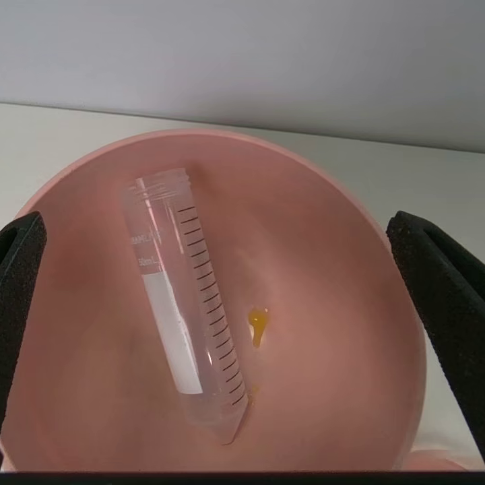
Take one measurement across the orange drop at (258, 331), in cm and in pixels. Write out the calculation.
Actual size ≈ 1.8 cm
Edge pixels: (258, 308), (258, 346)
Apparent size = 346 − 308 = 38 px
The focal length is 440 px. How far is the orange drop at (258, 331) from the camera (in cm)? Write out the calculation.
Depth = focal length × actual size ÷ apparent size = 440 × 1.8 ÷ 38 = 20.8 cm
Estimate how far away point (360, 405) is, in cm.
15.7
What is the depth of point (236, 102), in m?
0.252
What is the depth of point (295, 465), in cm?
16.3
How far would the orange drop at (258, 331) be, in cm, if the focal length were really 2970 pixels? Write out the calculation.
Depth = focal length × actual size ÷ apparent size = 2970 × 1.8 ÷ 38 = 140.7 cm
